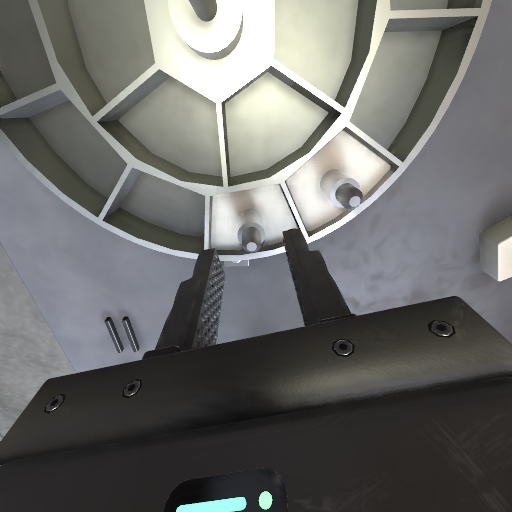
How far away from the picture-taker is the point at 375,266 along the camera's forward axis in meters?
0.25

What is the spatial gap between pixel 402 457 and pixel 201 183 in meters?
0.16

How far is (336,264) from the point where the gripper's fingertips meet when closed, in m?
0.13

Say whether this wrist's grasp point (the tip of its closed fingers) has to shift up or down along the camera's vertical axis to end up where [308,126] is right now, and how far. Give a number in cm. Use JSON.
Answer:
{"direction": "up", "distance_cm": 8.8}

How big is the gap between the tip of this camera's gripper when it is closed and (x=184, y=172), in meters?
0.08

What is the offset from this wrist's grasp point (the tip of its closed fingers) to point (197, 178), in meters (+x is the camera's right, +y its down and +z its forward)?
(-0.039, -0.052, 0.027)

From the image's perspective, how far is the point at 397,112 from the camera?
176 mm

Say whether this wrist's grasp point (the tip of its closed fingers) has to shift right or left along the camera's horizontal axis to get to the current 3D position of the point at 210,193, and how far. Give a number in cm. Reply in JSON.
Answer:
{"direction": "left", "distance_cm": 2.8}

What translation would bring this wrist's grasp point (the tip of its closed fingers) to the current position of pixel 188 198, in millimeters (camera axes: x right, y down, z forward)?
(-51, -44, 49)

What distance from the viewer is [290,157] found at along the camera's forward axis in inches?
7.04

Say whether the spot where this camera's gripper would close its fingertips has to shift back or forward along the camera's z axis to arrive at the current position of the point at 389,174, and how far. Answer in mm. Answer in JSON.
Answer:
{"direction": "forward", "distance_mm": 19}

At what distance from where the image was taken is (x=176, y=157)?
0.612 ft

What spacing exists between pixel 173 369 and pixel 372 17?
18.4cm

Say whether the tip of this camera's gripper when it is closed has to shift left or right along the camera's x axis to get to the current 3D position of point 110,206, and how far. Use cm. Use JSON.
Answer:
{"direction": "left", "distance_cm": 9.7}

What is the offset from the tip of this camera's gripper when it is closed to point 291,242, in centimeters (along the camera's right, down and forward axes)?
(2.0, -0.6, -2.1)

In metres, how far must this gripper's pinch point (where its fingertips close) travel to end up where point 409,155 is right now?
0.12

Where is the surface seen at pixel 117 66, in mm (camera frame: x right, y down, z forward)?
(-86, -117, 160)

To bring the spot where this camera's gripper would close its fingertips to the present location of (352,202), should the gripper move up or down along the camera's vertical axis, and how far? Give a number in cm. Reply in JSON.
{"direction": "up", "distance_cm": 2.8}

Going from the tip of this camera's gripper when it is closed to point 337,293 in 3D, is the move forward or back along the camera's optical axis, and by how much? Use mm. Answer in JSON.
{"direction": "back", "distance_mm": 62}

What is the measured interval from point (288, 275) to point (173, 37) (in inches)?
7.65
